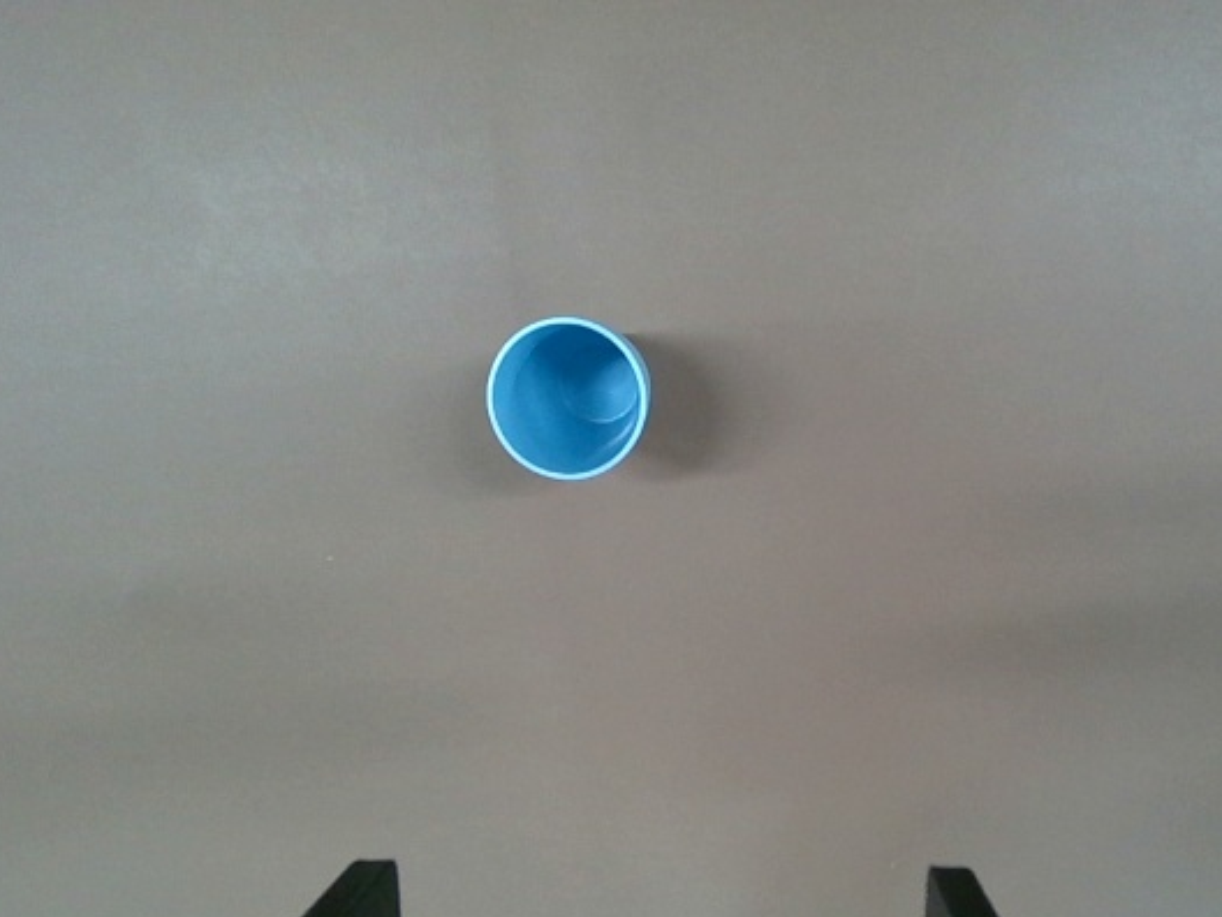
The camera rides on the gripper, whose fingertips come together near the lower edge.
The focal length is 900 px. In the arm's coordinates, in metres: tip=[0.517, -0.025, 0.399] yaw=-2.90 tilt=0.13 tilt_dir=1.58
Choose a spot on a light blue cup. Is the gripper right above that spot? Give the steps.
Light blue cup: pixel (568, 383)
Going straight down, the gripper lands at: (725, 497)
Error right in the picture: about -0.093 m
Error up in the picture: about 0.070 m
Picture right, in the arm's axes = (cos(yaw), sin(yaw)) = (cos(-2.90), sin(-2.90)) = (-0.971, -0.239)
Picture up, in the arm's axes = (-sin(yaw), cos(yaw)) = (0.239, -0.971)
Move = error right * picture right + error up * picture up = -0.093 * (-0.971, -0.239) + 0.070 * (0.239, -0.971) = (0.107, -0.046) m
Target = tip + move = (0.517, -0.025) + (0.107, -0.046) = (0.624, -0.071) m
Distance to move = sqrt(0.107^2 + (-0.046)^2) = 0.116 m
Lined up (within 0.02 m)? 0.116 >= 0.02, so no
